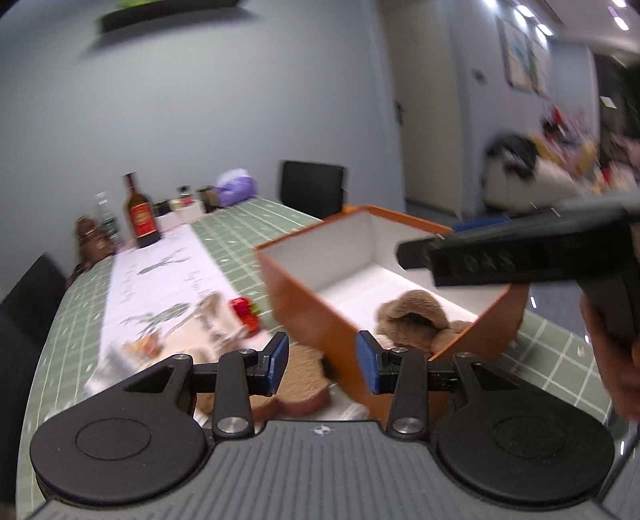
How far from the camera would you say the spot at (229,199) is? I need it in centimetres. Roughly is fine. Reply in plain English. About 104 centimeters from the camera.
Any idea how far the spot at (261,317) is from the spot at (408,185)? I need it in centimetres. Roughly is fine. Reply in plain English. Best guess: 271 centimeters.
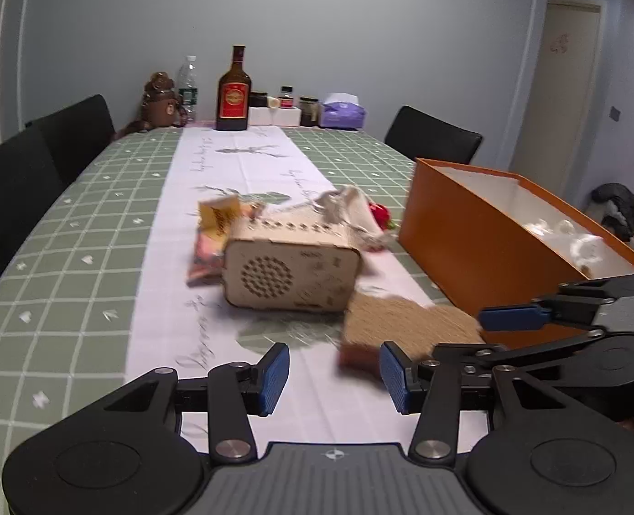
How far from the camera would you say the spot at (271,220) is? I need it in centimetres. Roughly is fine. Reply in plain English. About 28 centimeters from the camera.
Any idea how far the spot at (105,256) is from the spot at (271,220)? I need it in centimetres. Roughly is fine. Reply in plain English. Best guess: 21 centimeters.
